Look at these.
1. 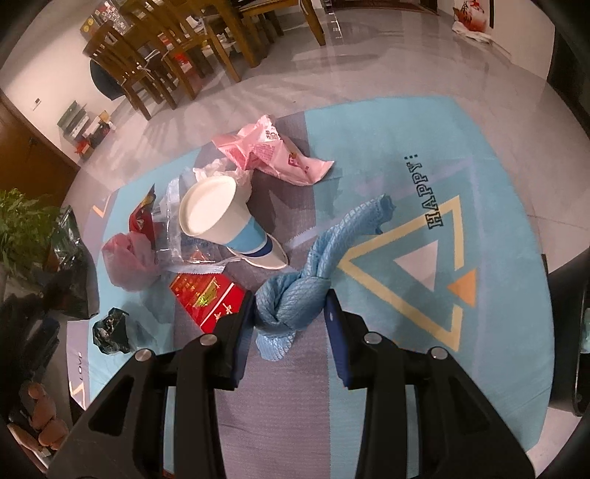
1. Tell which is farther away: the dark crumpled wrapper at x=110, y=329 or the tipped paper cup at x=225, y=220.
dark crumpled wrapper
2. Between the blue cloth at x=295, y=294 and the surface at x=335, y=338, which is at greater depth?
blue cloth at x=295, y=294
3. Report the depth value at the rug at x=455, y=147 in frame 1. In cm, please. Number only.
20.2
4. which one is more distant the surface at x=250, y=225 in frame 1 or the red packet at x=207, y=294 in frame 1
red packet at x=207, y=294 in frame 1
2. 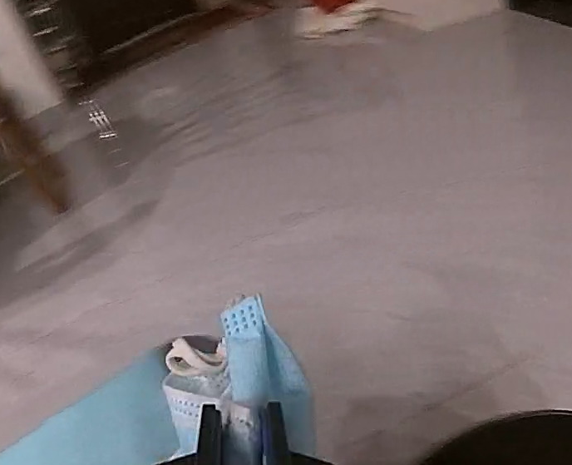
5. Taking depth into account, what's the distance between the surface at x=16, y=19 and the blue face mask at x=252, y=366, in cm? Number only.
314.7
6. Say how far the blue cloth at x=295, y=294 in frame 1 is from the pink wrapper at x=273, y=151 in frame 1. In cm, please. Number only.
14.0
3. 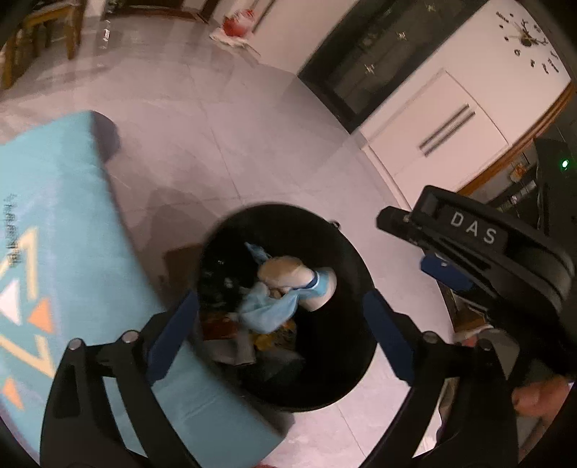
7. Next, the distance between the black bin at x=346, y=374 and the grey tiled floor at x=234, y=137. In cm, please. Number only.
87.0
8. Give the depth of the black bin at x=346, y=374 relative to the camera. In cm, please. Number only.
20.0
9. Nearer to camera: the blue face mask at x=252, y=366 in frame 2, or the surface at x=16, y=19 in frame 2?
blue face mask at x=252, y=366 in frame 2
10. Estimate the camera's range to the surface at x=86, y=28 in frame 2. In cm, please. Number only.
378.5
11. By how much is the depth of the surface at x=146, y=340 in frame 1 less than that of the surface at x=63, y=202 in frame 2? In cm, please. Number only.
146.1
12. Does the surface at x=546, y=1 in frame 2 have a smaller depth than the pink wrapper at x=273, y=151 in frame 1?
Nope.
